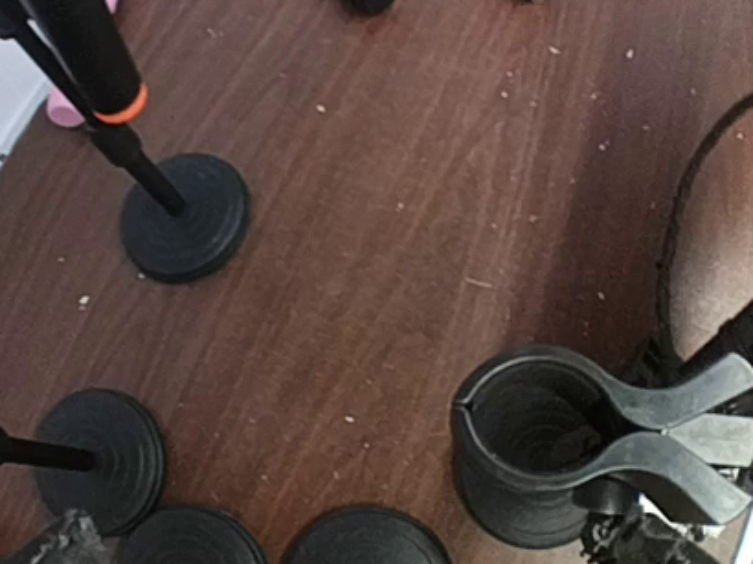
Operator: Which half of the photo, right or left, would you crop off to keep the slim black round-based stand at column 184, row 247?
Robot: right
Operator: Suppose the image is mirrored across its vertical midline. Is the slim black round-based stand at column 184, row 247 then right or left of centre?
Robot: right
